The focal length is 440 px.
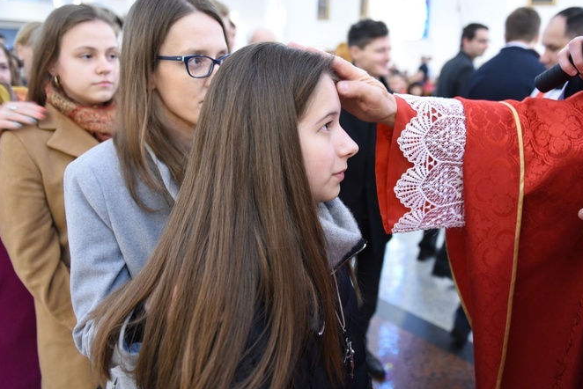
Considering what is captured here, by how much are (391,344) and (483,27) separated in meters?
3.49

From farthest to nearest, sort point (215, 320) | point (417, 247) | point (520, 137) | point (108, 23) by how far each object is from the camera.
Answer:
point (417, 247), point (108, 23), point (520, 137), point (215, 320)

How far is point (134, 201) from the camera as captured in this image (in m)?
1.22

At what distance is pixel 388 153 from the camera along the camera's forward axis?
1.29 metres

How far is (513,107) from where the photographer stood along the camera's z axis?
1.22 meters

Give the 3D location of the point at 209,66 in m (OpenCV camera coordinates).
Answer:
(-0.25, -0.39, 1.32)

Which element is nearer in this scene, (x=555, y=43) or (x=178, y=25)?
(x=178, y=25)

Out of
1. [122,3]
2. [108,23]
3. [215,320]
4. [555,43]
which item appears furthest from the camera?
[122,3]

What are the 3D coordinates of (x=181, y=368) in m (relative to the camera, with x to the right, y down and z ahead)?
(-0.21, 0.33, 0.84)

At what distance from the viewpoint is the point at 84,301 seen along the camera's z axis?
1155 millimetres

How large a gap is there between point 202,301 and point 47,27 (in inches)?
52.3

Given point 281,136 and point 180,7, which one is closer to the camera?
point 281,136

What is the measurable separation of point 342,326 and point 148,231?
59 centimetres

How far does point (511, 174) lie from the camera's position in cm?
116

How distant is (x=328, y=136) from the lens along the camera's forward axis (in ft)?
3.14

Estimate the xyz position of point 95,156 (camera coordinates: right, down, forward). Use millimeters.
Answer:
(-551, -108, 1249)

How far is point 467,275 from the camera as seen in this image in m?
1.36

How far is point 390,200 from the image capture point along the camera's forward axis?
1.30m

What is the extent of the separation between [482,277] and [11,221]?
4.59ft

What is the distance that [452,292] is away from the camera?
349 centimetres

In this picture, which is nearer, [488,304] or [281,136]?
[281,136]

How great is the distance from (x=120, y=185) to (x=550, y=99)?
121 cm

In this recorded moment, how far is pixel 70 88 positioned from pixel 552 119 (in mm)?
1586
